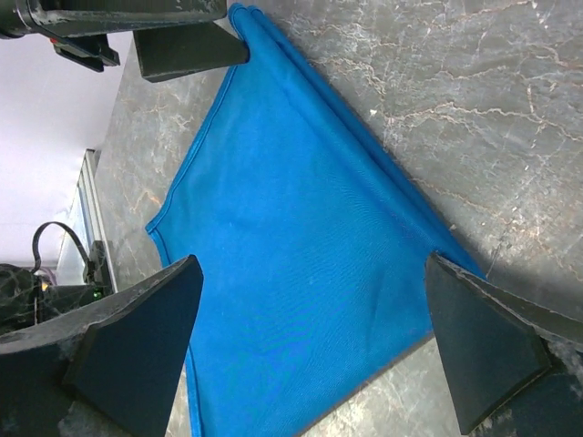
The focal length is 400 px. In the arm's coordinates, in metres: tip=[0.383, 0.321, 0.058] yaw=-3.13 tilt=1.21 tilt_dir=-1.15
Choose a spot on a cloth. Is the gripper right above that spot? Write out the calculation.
Cloth: at (311, 229)
Going straight down, the gripper lands at: (383, 266)
Offset right in the image ≈ -0.050 m
Offset up in the image ≈ 0.021 m
Image right, in the arm's axes = (cos(yaw), sin(yaw)) = (cos(-3.13), sin(-3.13)) = (-1.000, -0.012)
Image up, in the arm's axes = (-sin(yaw), cos(yaw)) = (0.012, -1.000)
Move = offset right · image right + offset up · image up = -0.050 · (-1.000, -0.012) + 0.021 · (0.012, -1.000) = (0.050, -0.020) m
Goal = tip + move = (0.383, 0.321) + (0.050, -0.020) = (0.433, 0.301) m
Length of the move = √(0.050² + (-0.020)²) = 0.054 m
Lined up (within 0.02 m)? 0.054 ≥ 0.02, so no
